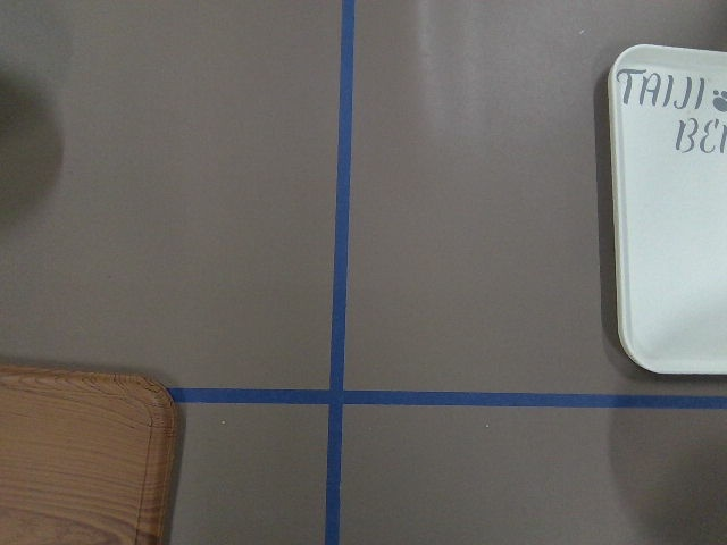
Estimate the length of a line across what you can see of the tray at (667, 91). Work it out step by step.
Physical size ≈ 26.8 cm
Edge pixels: (667, 48), (667, 372)
Apparent size = 372 - 48 = 324 px
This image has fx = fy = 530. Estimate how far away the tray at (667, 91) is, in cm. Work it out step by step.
Distance from the camera = focal length * physical size / apparent size = 530 * 26.8 / 324 = 43.8 cm
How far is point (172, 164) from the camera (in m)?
0.390
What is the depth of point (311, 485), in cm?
37.2
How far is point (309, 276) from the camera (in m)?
0.391
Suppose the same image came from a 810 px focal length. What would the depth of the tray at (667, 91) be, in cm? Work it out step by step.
Distance from the camera = focal length * physical size / apparent size = 810 * 26.8 / 324 = 67.0 cm
